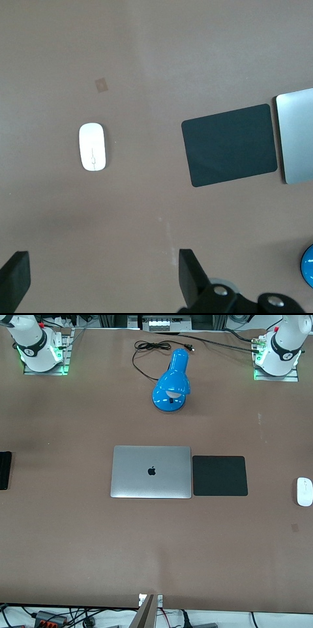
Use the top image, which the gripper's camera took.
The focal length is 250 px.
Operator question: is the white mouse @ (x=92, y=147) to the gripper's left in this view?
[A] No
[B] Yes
[B] Yes
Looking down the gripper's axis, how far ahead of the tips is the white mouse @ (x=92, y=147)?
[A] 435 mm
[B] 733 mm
[A] 435 mm
